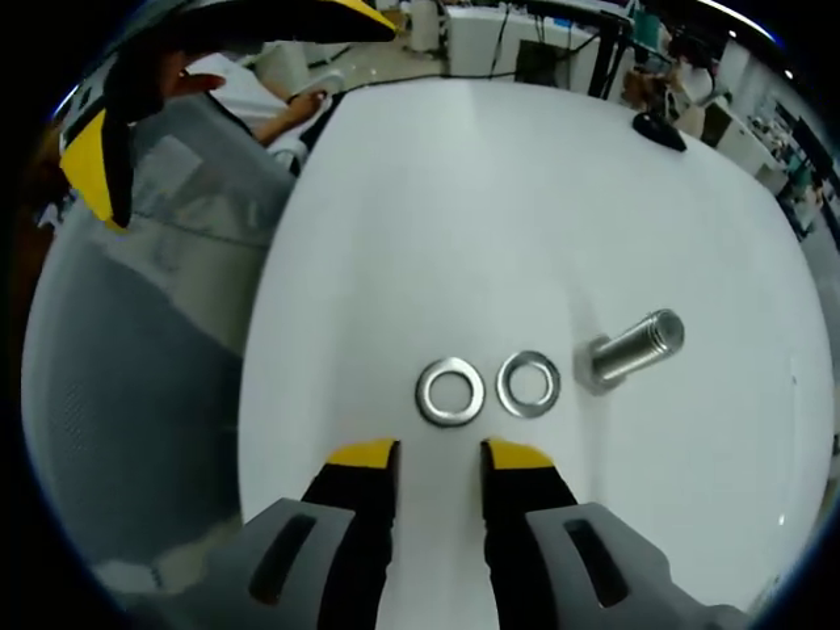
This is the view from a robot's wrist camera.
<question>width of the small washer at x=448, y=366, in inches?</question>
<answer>1.3 in</answer>
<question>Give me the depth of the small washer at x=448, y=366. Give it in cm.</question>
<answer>13.9 cm</answer>
